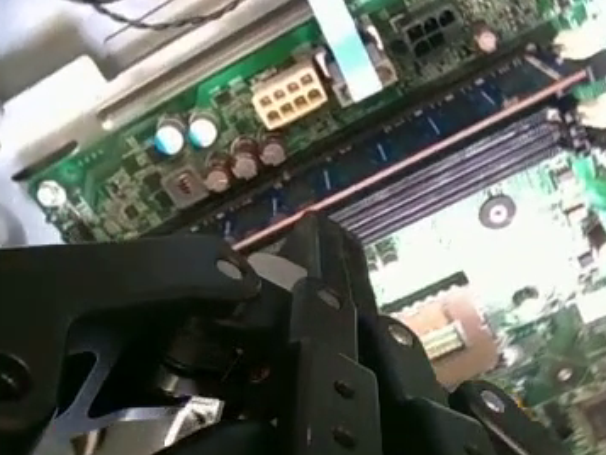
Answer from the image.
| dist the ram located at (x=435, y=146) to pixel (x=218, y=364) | 9 centimetres |
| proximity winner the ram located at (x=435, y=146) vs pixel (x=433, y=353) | The ram located at (x=435, y=146) |
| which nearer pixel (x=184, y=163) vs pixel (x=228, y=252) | Pixel (x=228, y=252) |
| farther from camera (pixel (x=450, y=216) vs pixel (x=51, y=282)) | Pixel (x=450, y=216) |
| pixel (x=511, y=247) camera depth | 22 centimetres |
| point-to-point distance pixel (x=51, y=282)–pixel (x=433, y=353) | 18 centimetres |
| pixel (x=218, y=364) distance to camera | 11 centimetres |
